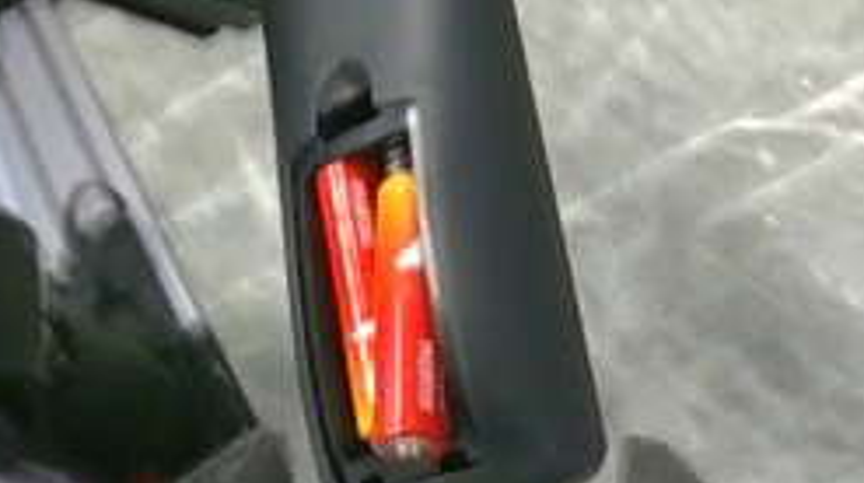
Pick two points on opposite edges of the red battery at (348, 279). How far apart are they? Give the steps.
Physical size ≈ 3.4 cm
Edges: (348, 159), (348, 383)
Size in the image = 383 − 159 = 224 px
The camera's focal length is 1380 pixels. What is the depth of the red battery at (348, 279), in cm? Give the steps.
Distance from the camera = focal length × physical size / size in the image = 1380 × 3.4 / 224 = 20.9 cm
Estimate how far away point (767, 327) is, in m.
0.446
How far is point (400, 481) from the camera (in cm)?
20.1
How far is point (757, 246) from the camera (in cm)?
45.8
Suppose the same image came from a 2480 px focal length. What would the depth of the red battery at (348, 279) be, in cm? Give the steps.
Distance from the camera = focal length × physical size / size in the image = 2480 × 3.4 / 224 = 37.6 cm
